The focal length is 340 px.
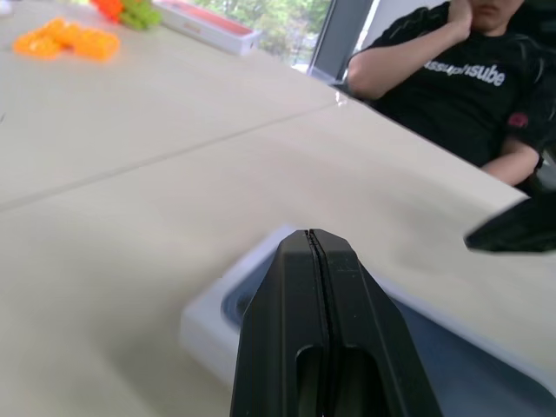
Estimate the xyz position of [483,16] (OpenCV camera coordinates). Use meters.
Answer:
(0.483, -0.458, 0.802)

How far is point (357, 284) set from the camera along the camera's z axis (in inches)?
2.67

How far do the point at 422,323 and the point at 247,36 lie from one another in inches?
18.79

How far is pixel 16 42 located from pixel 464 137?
0.84 m

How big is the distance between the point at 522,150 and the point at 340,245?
0.91 metres

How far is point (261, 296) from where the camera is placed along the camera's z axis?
0.07m

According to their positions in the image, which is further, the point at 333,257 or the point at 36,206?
the point at 36,206

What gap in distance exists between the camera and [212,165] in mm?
278

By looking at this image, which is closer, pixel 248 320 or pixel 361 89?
pixel 248 320

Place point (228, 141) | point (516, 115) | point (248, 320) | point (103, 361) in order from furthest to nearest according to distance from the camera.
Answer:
point (516, 115)
point (228, 141)
point (103, 361)
point (248, 320)

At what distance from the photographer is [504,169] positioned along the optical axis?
0.78 meters

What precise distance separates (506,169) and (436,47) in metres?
0.33

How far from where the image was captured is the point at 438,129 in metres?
0.82

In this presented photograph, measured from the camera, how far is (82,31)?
0.35 metres

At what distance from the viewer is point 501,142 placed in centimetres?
81.9

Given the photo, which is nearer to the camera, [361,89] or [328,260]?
[328,260]

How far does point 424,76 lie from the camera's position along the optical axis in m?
0.84

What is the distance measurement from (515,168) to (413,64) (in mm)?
340

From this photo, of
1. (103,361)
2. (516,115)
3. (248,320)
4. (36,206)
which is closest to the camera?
(248,320)

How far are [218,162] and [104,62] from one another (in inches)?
7.52

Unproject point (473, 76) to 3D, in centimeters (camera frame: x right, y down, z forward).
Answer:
(46.1, -31.7, 80.4)

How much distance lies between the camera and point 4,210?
0.19 meters

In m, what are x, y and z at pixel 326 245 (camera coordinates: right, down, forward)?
(0.011, 0.008, 0.080)
